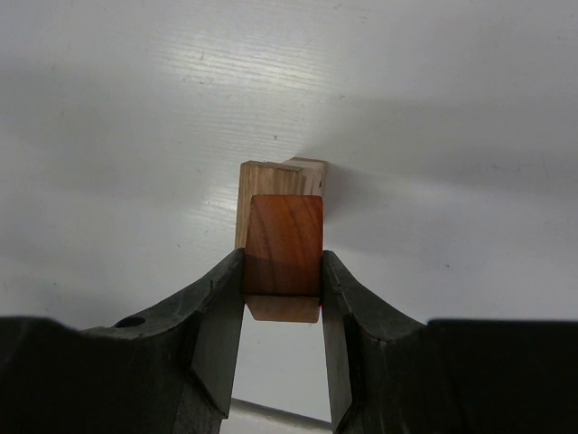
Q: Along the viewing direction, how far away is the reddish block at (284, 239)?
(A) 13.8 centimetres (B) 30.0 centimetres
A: (A)
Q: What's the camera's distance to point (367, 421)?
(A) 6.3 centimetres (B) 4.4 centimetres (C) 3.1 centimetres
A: (A)
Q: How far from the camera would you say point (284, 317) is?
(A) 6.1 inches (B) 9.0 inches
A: (A)
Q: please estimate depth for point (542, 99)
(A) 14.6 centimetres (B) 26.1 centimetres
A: (B)
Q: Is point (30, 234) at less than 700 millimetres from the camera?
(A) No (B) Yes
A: (B)
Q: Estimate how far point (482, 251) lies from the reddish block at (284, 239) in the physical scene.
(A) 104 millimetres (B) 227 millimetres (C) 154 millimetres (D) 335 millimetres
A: (B)
